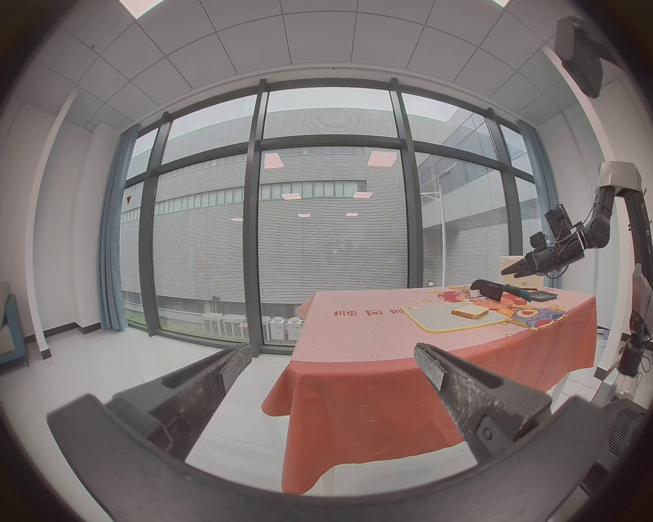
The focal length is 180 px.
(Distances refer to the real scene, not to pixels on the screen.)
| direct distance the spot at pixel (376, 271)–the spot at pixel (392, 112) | 1.74 m |
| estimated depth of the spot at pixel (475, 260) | 1.54 m |
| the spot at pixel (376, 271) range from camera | 1.59 m |
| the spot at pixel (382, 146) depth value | 1.52 m |
